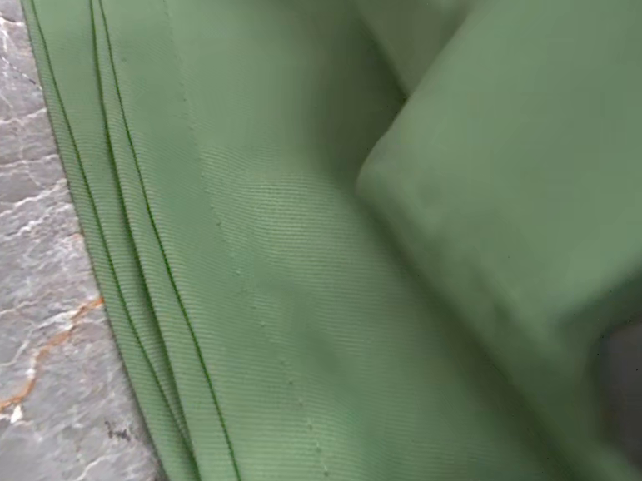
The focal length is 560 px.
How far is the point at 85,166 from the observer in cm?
11.4

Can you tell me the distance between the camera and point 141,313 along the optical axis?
10.7 centimetres

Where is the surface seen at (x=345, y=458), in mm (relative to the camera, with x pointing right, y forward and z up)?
(4, 107, -39)

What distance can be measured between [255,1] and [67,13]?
0.155 feet

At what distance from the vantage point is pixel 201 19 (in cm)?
13.8

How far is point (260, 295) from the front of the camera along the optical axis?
115 millimetres

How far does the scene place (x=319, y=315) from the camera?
0.381 ft

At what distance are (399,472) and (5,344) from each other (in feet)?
0.254

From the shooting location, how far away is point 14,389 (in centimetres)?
9.4

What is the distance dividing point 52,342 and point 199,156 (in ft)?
0.160

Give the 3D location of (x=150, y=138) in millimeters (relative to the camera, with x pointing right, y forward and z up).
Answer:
(-38, 121, 21)

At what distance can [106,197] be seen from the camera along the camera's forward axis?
0.113 metres

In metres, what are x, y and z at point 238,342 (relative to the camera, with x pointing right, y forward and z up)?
(-0.017, 0.110, -0.019)

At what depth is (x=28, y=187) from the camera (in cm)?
10.9

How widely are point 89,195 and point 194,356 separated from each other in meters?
0.039

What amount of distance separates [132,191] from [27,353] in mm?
37

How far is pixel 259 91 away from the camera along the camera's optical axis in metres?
0.134
